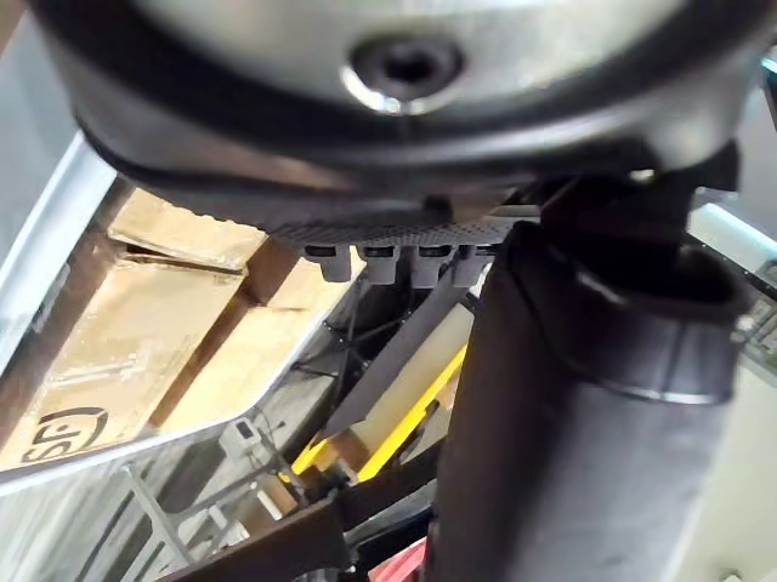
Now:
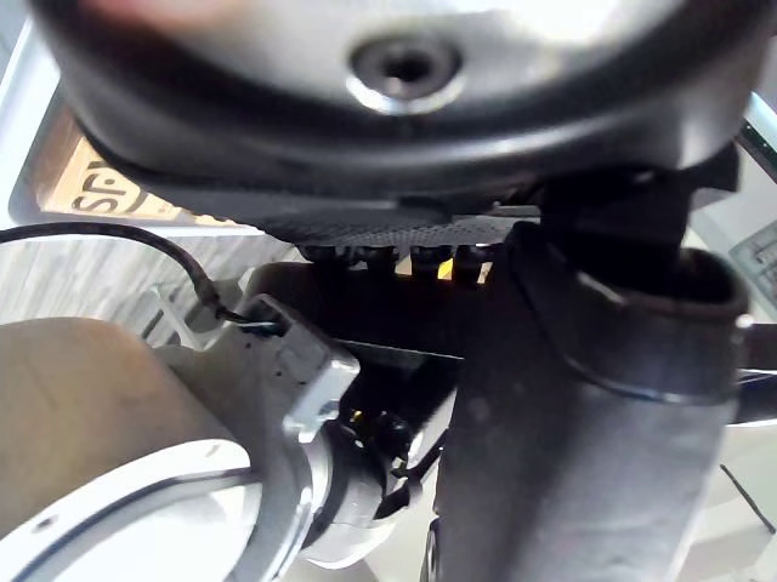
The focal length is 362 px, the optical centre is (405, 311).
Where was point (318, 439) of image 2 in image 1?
out of view
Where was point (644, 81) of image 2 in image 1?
on the gripper
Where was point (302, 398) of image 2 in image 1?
out of view
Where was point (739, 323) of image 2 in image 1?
on the gripper
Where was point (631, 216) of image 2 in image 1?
on the gripper
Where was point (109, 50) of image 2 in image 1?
on the gripper
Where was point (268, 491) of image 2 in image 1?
out of view
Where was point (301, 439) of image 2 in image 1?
out of view
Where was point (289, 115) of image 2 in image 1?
on the gripper
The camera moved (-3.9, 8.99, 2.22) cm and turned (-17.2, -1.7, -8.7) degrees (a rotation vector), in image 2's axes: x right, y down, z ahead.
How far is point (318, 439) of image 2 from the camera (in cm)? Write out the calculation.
Match in image 1: out of view, so can't triangulate
Estimated depth: about 14.0 cm
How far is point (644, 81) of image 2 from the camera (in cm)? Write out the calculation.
Match in image 1: it moves with the camera, so can't triangulate
Estimated depth: about 4.0 cm
